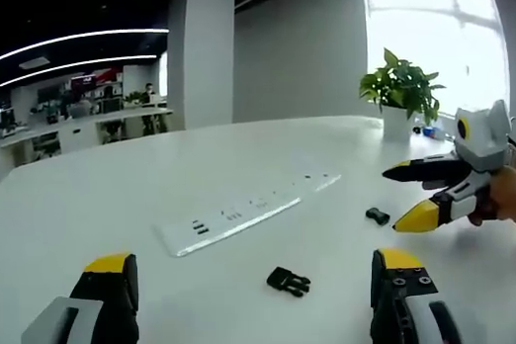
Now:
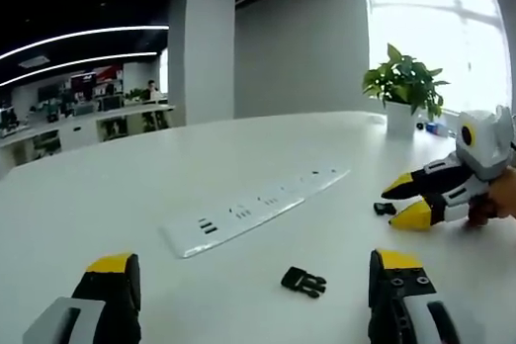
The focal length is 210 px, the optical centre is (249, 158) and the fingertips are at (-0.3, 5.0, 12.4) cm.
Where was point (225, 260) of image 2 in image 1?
[216, 259]
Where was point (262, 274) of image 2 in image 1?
[251, 274]
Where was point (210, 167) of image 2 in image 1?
[205, 171]
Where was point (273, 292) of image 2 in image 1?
[261, 291]
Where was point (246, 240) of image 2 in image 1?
[238, 240]
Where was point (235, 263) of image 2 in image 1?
[225, 262]
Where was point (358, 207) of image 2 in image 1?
[350, 210]
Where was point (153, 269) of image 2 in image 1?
[149, 267]
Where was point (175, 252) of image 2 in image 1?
[169, 251]
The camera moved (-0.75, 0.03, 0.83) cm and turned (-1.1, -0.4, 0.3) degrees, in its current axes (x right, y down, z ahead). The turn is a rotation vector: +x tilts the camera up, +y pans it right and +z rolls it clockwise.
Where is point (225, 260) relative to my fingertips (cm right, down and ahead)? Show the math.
Match in image 1: (216, 259)
Lens distortion: small
With the camera's turn undone = (216, 259) rotated by (1.1, 0.4, -0.3) degrees = (218, 254)
Parallax in x = 218 - 225 = -7 px, too small to triangulate
Depth by eye ≈ 16.5 cm
Right of the camera ≈ -2.1 cm
Down from the camera ≈ 8.8 cm
From the fingertips = (right, down, depth) - fingertips = (-2.1, 8.8, 16.5) - (-0.3, 5.0, 12.4) = (-1.8, 3.8, 4.1) cm
If I closed now, would that point be between the fingertips? no
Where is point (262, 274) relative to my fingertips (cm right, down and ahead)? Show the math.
Match in image 1: (251, 274)
Lens distortion: too large to triangulate
Depth by eye ≈ 15.0 cm
Right of the camera ≈ 1.0 cm
Down from the camera ≈ 9.3 cm
From the fingertips = (right, down, depth) - fingertips = (1.0, 9.3, 15.0) - (-0.3, 5.0, 12.4) = (1.3, 4.3, 2.6) cm
If I closed now, would that point be between the fingertips? no
